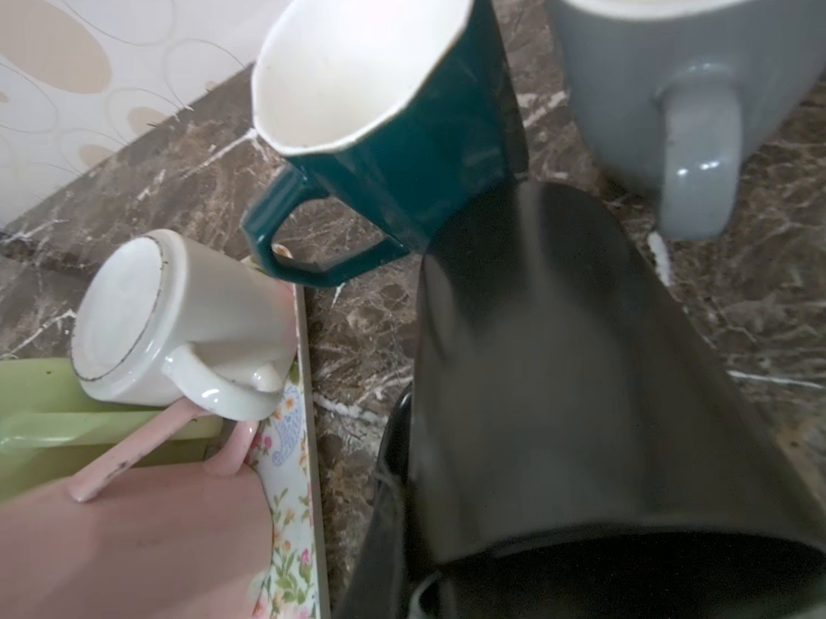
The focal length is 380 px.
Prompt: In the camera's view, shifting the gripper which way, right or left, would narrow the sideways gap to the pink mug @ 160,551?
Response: left

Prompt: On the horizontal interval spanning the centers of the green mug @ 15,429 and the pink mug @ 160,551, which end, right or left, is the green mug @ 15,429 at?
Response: left

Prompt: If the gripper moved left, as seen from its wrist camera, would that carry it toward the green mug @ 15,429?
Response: yes

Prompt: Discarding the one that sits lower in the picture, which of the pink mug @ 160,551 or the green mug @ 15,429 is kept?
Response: the green mug

